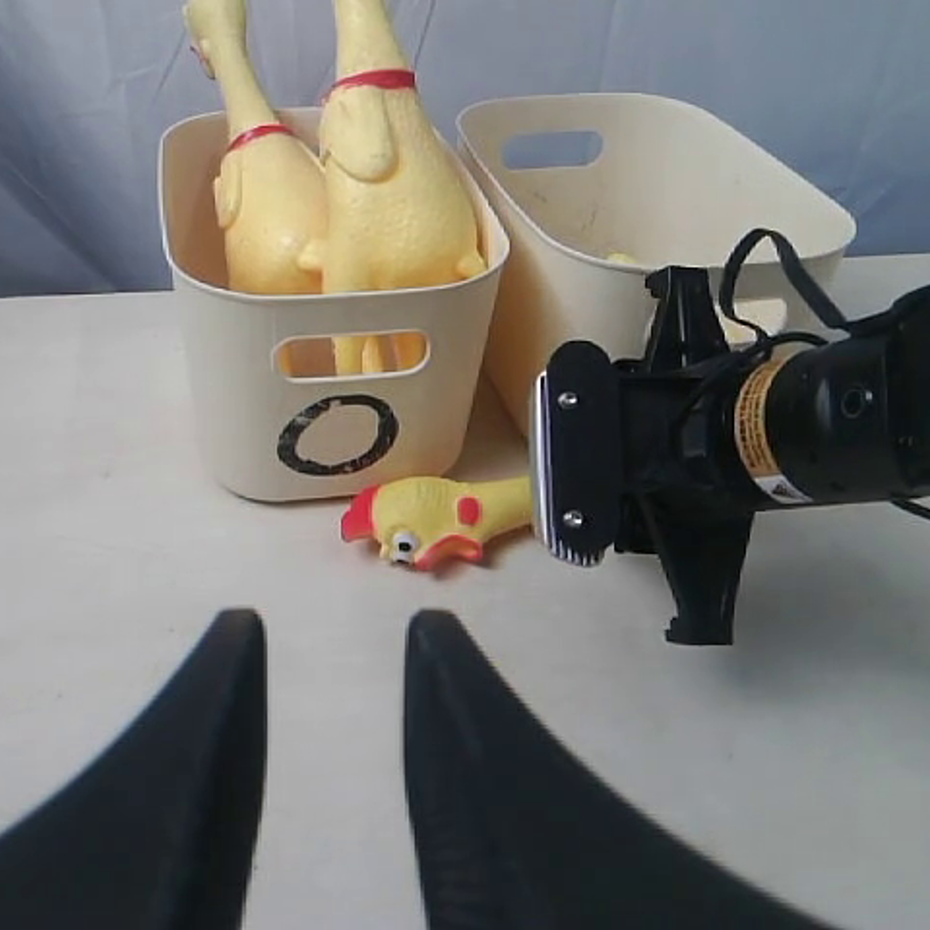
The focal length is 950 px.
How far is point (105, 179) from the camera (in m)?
0.875
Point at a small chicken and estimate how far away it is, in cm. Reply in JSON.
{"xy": [423, 522], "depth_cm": 49.3}
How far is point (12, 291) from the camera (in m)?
1.033
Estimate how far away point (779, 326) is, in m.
0.519
